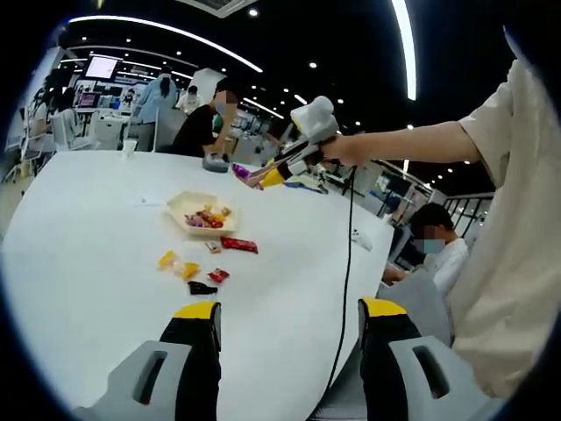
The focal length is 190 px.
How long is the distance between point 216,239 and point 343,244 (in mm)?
506

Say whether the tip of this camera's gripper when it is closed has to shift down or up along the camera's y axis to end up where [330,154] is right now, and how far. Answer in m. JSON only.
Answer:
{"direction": "up", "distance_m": 0.166}

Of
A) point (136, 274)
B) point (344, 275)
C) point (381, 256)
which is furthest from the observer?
point (381, 256)

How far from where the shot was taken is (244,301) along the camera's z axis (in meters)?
0.301

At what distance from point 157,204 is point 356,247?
75.9 cm

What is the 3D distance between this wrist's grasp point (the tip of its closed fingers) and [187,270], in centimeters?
23.3

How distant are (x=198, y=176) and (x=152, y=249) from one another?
1.767 ft

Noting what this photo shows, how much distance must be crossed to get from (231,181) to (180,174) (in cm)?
26.2

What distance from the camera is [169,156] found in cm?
85.2

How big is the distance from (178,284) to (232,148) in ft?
16.444

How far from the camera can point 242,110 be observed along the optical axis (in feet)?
15.749

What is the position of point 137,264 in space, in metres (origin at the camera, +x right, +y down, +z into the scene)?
(-0.267, 0.087, 0.246)

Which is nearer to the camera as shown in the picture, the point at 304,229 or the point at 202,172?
the point at 304,229

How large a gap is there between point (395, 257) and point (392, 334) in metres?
3.317

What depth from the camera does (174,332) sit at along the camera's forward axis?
0.062 metres

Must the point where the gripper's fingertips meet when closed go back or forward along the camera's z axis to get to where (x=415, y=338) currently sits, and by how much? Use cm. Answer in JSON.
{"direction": "back", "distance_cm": 7.2}

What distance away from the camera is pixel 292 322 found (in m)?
0.296

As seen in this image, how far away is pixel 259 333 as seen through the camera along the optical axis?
0.250 meters

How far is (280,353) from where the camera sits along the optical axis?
0.230 metres

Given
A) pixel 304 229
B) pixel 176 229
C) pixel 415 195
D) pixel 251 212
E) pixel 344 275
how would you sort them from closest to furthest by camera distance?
pixel 176 229 → pixel 344 275 → pixel 251 212 → pixel 304 229 → pixel 415 195

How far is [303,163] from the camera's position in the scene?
32.7 centimetres

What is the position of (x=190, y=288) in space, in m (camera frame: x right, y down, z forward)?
(-0.159, 0.122, 0.263)

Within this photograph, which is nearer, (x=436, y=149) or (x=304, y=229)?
(x=436, y=149)

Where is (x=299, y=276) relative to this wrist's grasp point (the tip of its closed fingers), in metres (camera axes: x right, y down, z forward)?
(0.035, 0.097, 0.308)

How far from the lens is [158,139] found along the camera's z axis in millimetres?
1047

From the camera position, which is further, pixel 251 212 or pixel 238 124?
pixel 238 124

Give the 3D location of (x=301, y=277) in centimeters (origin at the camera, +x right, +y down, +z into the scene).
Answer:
(3.8, 14.9, 43.0)
